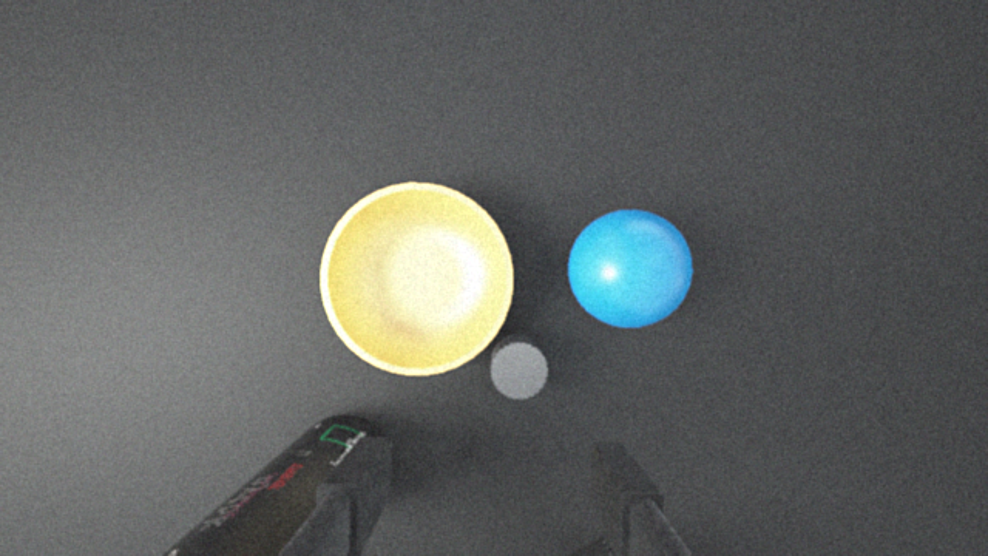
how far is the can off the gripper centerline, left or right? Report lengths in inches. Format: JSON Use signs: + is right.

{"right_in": -3.0}

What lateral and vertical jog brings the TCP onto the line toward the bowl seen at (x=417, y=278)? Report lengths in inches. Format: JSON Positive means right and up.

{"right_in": -1.6, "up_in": 2.6}

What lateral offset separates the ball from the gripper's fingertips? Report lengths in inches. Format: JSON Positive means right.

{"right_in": 2.3}

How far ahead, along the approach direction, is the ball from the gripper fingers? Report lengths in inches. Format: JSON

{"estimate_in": 1.4}

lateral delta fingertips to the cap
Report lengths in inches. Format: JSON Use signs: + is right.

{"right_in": 0.5}

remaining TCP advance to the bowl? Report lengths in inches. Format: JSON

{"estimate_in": 3.4}

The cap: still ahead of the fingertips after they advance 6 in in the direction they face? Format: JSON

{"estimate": false}

